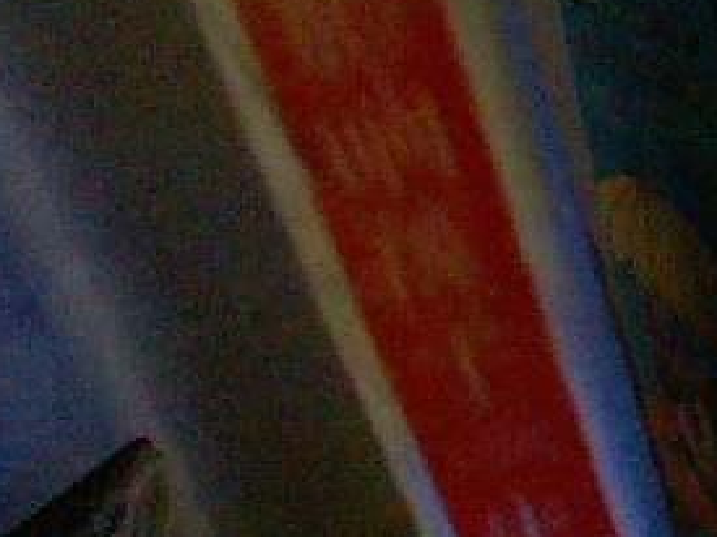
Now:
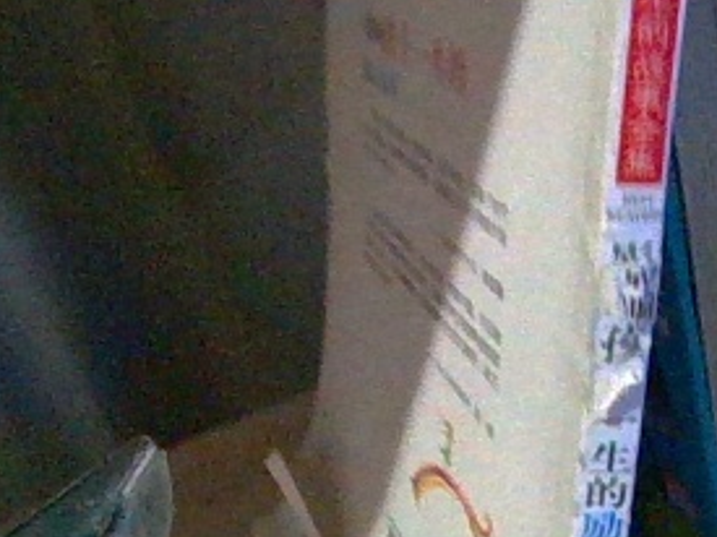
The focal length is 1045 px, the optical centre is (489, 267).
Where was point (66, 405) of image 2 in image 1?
hidden
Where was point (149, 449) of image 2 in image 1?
on the gripper
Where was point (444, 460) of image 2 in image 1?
out of view
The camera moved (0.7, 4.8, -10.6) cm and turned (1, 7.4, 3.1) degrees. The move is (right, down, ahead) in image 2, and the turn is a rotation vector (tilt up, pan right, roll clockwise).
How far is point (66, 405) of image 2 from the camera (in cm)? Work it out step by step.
In image 1: hidden, so can't triangulate
Estimated depth ≈ 47.9 cm
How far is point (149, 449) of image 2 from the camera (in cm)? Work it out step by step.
In image 1: it moves with the camera, so can't triangulate
Estimated depth ≈ 9.8 cm
